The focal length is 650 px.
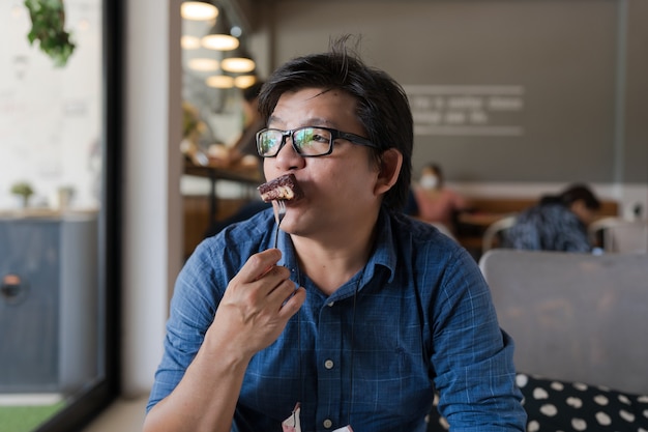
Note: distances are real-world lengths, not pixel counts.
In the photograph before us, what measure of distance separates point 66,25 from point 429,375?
193 centimetres

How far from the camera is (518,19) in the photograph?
8219 millimetres

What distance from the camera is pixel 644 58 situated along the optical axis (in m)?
7.95

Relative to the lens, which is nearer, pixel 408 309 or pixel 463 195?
pixel 408 309

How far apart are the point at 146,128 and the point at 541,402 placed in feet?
6.22

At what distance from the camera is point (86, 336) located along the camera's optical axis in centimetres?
280

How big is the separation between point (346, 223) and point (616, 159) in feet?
25.8

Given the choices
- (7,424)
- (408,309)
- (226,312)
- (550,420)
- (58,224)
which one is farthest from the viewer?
(58,224)

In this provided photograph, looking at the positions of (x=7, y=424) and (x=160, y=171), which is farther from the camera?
(x=160, y=171)

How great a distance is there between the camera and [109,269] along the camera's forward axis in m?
2.77

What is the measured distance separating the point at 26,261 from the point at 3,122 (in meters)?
0.55

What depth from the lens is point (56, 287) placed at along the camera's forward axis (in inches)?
105

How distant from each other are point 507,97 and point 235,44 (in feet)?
14.2

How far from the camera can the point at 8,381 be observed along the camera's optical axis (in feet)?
7.61

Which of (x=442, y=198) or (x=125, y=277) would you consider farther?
(x=442, y=198)

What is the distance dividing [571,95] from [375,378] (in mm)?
7823

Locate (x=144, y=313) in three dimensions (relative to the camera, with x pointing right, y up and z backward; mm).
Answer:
(-770, -417, -2803)

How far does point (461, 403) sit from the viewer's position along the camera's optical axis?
4.04ft

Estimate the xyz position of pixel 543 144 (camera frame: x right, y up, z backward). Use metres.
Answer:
(2.77, 0.90, -8.23)

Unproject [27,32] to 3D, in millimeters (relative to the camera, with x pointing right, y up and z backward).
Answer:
(-946, 584, -2084)

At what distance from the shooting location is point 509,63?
27.1 feet

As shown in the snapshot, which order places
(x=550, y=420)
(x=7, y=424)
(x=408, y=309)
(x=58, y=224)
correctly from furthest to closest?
(x=58, y=224) > (x=7, y=424) > (x=550, y=420) > (x=408, y=309)

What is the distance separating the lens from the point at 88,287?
2783 mm
